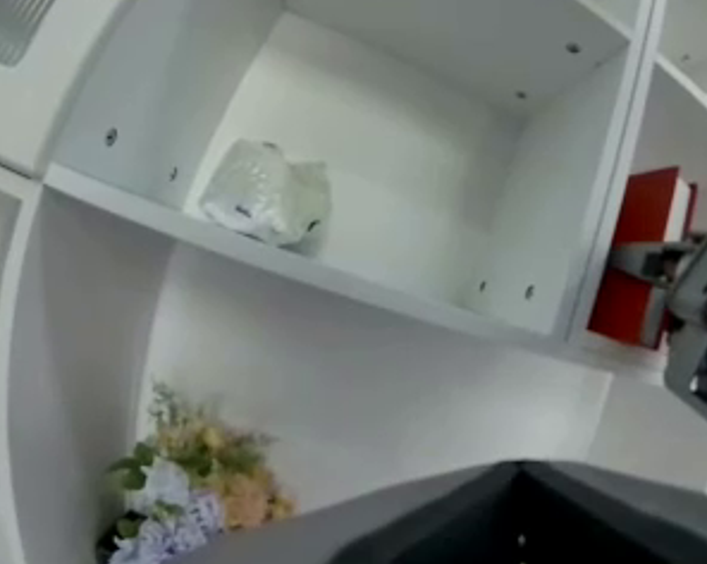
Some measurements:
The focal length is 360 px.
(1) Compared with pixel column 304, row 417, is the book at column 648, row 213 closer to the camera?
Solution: yes
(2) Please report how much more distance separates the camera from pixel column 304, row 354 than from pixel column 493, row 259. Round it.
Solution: 6cm
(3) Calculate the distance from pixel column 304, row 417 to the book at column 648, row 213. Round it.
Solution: 47cm
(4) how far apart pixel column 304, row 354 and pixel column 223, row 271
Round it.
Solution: 14cm
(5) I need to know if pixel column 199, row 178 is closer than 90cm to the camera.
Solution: yes
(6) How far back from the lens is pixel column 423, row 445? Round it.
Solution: 49cm
